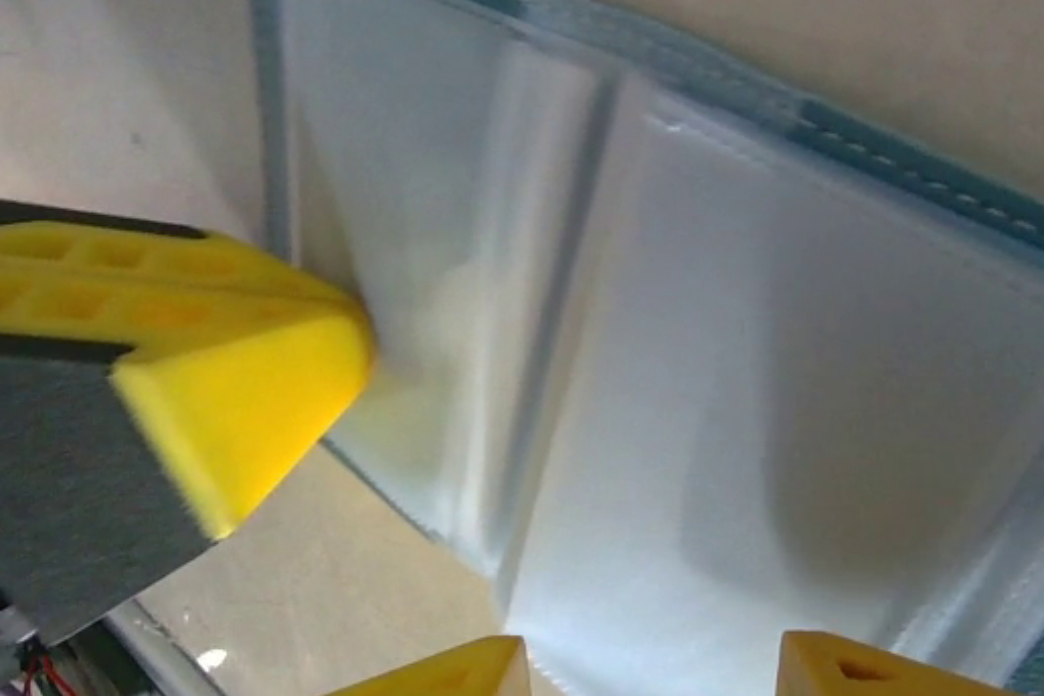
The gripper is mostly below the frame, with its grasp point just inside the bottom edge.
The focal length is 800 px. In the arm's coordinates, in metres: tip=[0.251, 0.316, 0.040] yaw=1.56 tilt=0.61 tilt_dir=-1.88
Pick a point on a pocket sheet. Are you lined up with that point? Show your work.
Pocket sheet: at (810, 417)
Where the gripper would land if lowered straight down: (745, 585)
Gap right in the image ~ 0.010 m
Gap up in the image ~ 0.027 m
Image right, in the arm's axes = (cos(yaw), sin(yaw)) = (cos(1.56), sin(1.56)) = (0.011, 1.000)
Image up, in the arm's axes = (-sin(yaw), cos(yaw)) = (-1.000, 0.011)
Move = gap right * image right + gap up * image up = 0.010 * (0.011, 1.000) + 0.027 * (-1.000, 0.011) = (-0.027, 0.010) m
New position = tip + move = (0.251, 0.316) + (-0.027, 0.010) = (0.224, 0.326) m
Length of the move = sqrt((-0.027)**2 + 0.010**2) = 0.029 m
Lined up (within 0.02 m)? 0.029 >= 0.02, so no
